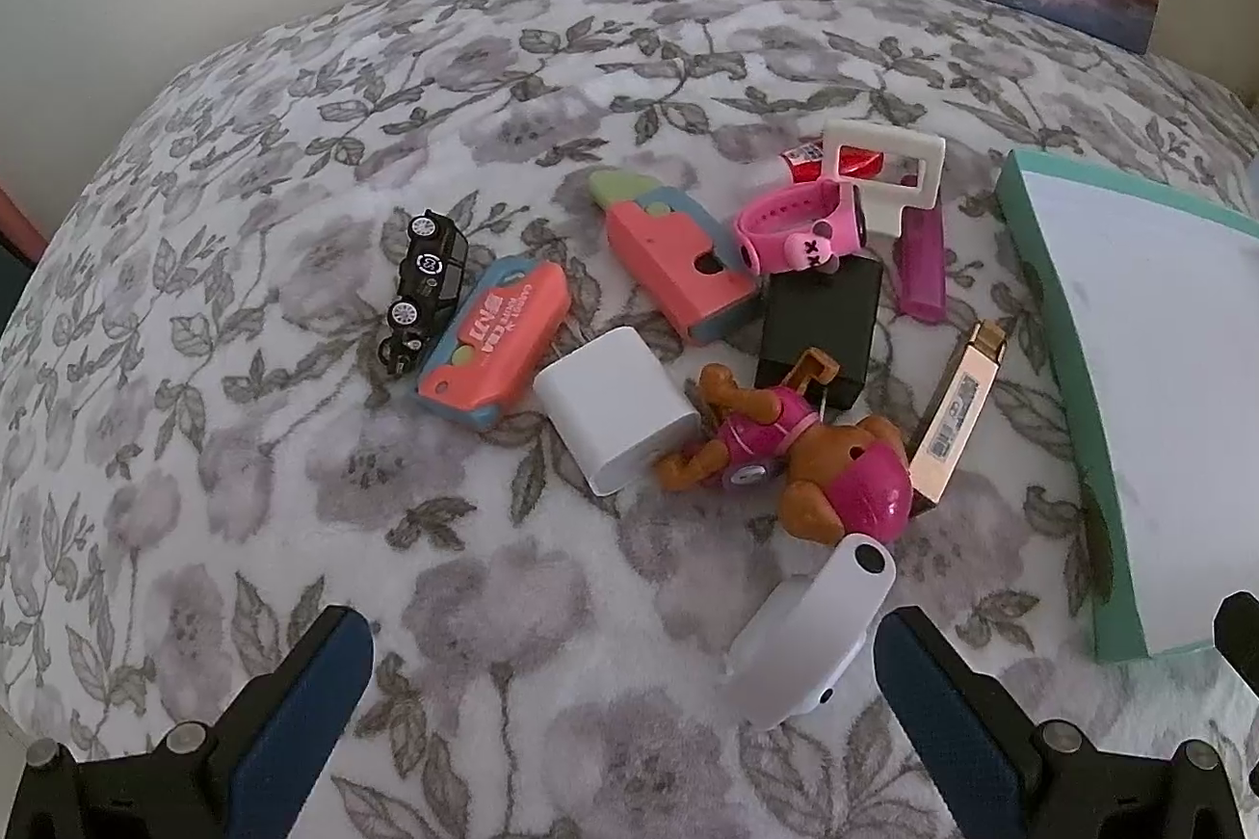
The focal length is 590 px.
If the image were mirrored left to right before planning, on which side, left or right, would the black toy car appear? right
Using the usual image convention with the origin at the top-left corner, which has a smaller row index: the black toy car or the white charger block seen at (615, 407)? the black toy car
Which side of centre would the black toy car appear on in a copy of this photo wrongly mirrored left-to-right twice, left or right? left
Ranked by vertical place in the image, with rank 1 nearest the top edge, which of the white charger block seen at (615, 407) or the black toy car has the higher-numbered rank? the white charger block
